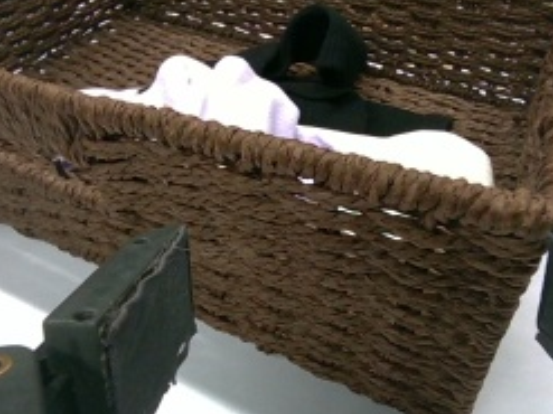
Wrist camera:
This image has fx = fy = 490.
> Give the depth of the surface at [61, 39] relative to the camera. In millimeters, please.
About 417 millimetres
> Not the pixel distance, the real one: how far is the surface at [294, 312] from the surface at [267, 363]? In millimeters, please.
About 38 millimetres
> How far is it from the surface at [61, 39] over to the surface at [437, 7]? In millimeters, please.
About 298 millimetres
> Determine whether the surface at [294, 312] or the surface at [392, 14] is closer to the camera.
The surface at [294, 312]
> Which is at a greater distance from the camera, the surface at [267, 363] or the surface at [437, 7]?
The surface at [437, 7]
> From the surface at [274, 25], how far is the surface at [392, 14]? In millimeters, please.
About 107 millimetres
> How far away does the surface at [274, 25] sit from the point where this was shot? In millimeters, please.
About 409 millimetres
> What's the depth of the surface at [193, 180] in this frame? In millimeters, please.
About 154 millimetres
